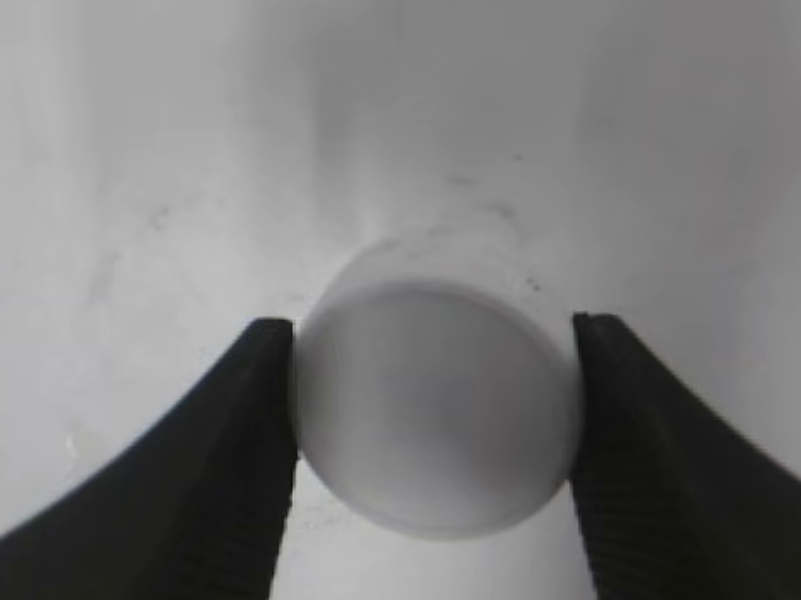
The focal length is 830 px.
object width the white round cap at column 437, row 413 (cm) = 3.7
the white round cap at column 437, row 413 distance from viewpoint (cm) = 10.4
